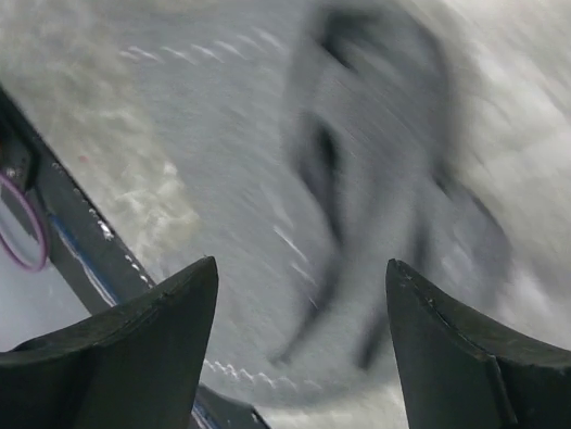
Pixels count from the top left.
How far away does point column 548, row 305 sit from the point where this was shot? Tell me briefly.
Estimated at 202mm.
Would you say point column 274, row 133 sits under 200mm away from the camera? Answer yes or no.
no
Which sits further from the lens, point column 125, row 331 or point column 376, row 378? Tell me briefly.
Farther: point column 376, row 378
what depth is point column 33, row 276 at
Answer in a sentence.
I'd say 540mm.
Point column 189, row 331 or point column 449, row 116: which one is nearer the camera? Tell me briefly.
Going with point column 189, row 331.
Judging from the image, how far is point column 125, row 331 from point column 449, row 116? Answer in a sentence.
That's roughly 180mm.
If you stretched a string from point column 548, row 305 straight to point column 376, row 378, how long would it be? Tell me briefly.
Somewhere around 121mm.
